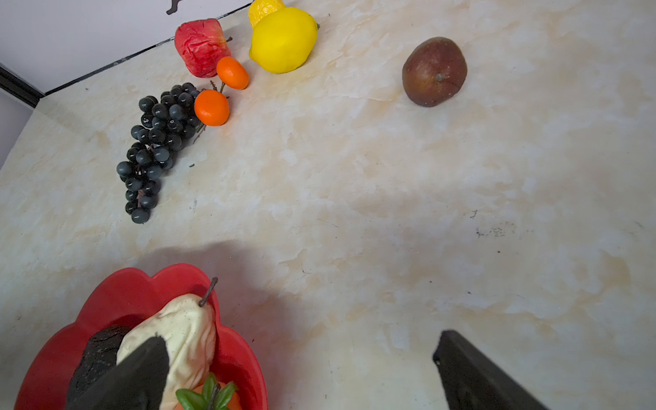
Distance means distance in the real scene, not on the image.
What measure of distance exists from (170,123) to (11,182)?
0.445m

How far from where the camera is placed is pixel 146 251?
0.312 m

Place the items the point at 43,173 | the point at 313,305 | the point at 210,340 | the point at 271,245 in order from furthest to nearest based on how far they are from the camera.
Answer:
the point at 43,173 > the point at 271,245 > the point at 313,305 > the point at 210,340

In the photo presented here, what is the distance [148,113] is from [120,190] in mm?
116

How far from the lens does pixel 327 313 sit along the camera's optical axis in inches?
9.05

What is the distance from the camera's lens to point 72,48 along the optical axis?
0.540 metres

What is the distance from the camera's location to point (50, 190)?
0.428 meters

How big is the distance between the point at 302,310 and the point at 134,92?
0.481m

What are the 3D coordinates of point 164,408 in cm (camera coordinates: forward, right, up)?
(18.6, -11.2, -12.9)

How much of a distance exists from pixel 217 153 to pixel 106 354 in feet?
0.713

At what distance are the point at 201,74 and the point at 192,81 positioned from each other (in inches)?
1.99

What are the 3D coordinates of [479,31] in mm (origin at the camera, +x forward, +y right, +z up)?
(289, 151, 163)

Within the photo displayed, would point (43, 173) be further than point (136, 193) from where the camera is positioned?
Yes

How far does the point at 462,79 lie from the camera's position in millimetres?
247

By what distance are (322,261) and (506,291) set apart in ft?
0.436

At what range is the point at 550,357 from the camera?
0.606ft

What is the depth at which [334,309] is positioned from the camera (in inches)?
9.03

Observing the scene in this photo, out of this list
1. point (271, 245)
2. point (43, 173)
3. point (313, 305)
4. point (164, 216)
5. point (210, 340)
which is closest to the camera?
point (210, 340)

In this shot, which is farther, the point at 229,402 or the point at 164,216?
the point at 164,216

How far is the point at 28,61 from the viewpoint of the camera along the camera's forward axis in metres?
0.557

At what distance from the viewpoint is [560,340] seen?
0.186m

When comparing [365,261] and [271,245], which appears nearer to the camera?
[365,261]

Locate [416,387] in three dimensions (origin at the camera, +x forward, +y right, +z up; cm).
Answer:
(19.7, 5.8, -11.2)
